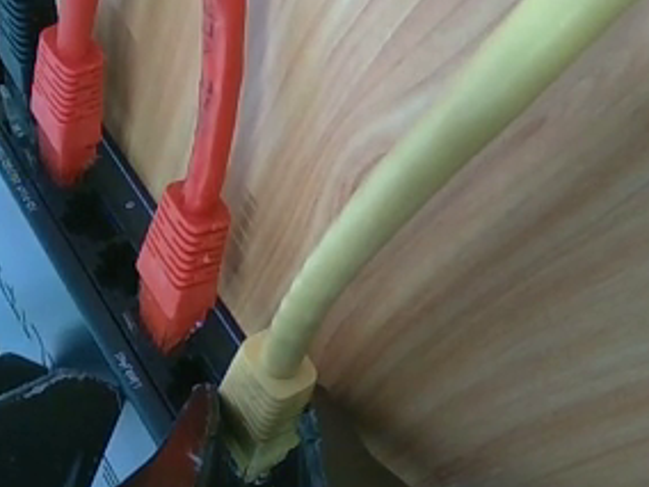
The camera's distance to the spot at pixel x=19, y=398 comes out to 14.8 cm.
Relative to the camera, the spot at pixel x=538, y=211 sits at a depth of 9.3 cm.
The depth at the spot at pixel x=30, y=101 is 17.7 cm.
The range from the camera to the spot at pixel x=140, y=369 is 15.7 cm.
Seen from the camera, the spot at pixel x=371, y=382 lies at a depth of 13.4 cm.
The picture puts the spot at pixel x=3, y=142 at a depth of 18.1 cm.
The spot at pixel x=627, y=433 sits 9.3 cm from the camera.
